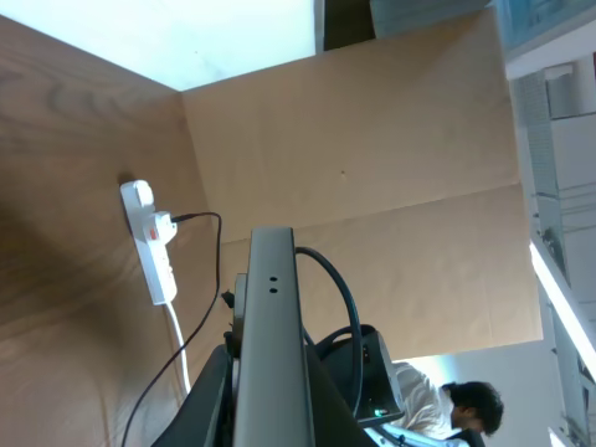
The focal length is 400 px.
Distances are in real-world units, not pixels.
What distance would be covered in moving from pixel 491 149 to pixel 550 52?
92.05 inches

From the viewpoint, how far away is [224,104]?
3.294ft

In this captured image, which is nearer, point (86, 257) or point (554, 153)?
point (86, 257)

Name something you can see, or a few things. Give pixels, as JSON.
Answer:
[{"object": "person", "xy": [469, 404]}]

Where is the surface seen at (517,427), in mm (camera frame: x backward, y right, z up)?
(-3812, 2013, -1885)

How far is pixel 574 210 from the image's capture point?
308.3cm

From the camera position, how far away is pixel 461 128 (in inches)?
38.20

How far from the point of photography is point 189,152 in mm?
997

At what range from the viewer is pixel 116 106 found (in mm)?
662

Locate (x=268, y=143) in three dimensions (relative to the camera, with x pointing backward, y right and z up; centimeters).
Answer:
(-101.2, -7.5, 20.1)

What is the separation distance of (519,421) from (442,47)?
400.1 cm

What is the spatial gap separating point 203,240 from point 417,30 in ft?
2.295

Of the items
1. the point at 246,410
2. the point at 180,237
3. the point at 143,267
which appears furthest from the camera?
the point at 180,237

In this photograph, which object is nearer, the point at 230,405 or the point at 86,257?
the point at 230,405

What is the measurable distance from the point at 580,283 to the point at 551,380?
1105 millimetres

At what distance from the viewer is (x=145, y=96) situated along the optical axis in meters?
0.794

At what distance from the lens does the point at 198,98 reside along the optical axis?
39.63 inches

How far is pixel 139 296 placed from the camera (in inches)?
24.26
